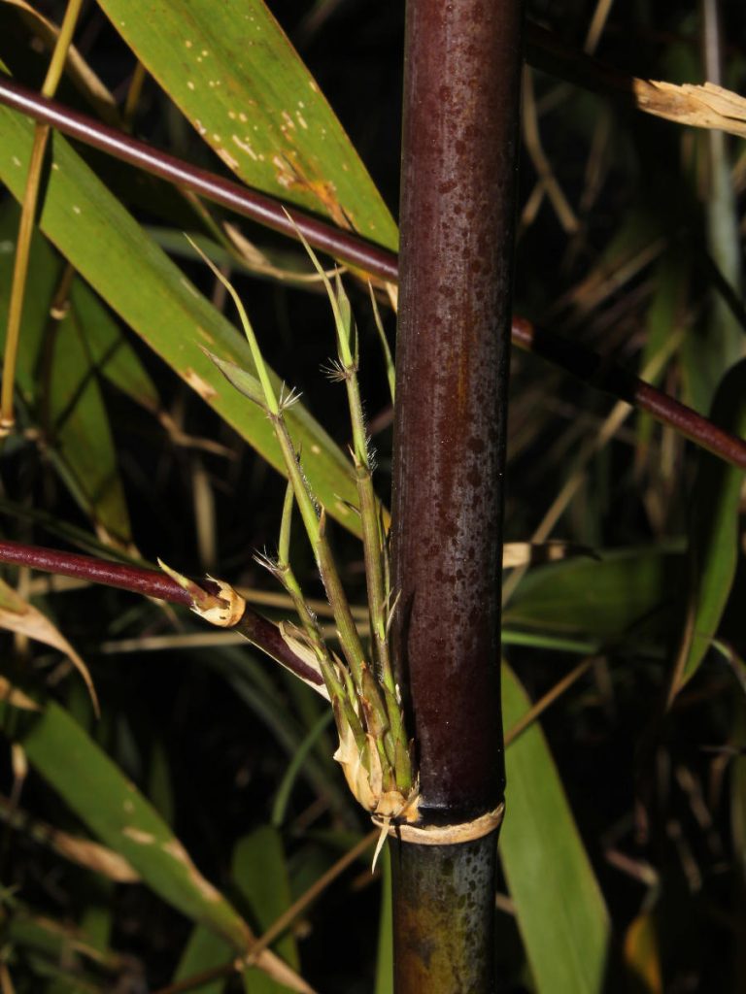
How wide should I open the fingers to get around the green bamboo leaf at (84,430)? Roughly 1.5 centimetres
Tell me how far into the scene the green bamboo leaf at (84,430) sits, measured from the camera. Roughly 34.6 centimetres
